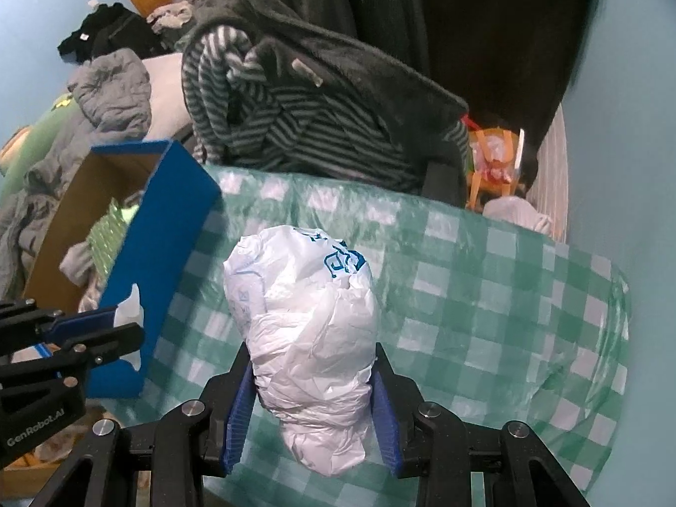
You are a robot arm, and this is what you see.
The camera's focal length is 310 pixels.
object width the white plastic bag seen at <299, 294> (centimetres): 4.6
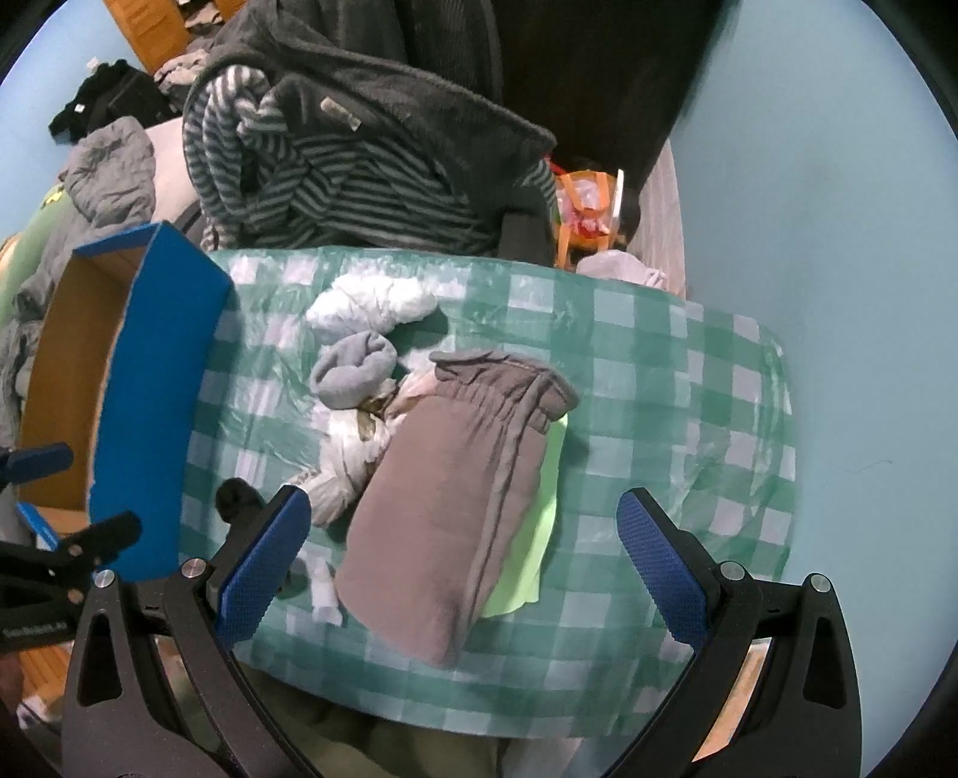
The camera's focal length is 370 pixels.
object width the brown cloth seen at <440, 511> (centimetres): 8.9
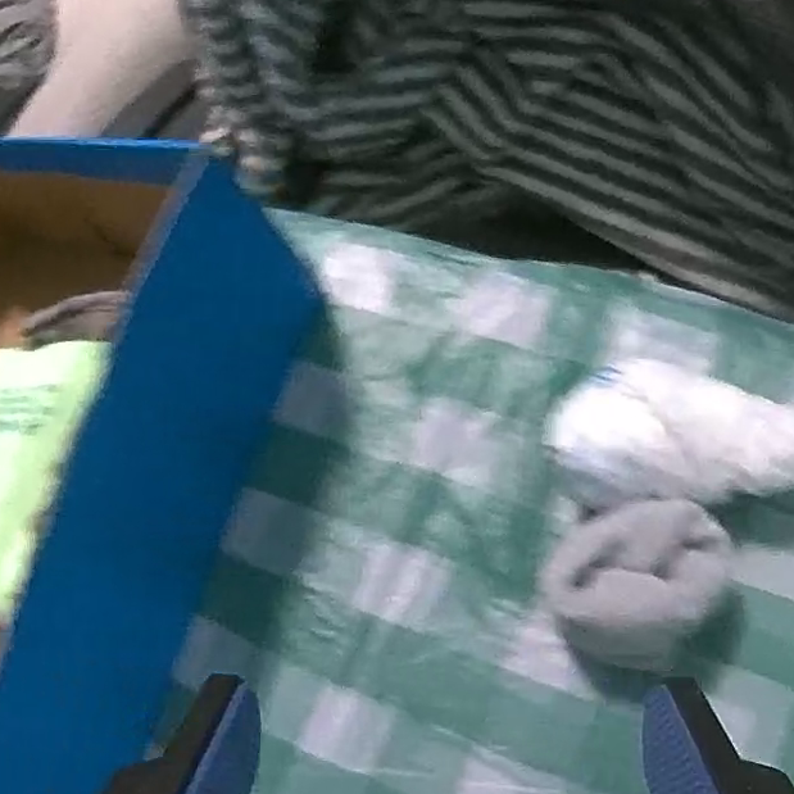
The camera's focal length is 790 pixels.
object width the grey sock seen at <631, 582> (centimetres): 6.3
